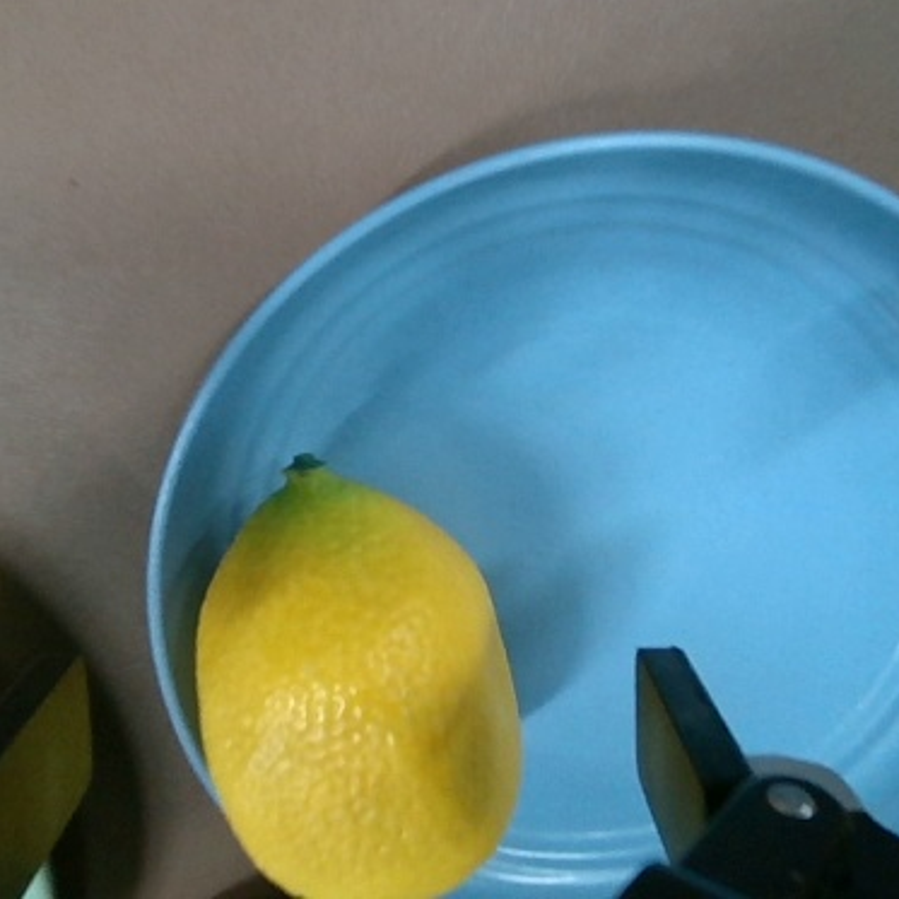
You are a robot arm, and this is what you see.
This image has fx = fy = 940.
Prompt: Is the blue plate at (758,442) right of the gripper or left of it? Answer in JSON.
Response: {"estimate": "right"}

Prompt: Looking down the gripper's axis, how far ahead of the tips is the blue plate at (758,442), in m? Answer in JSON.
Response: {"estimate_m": 0.040}

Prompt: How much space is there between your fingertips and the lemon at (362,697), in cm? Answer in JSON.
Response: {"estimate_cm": 0.7}

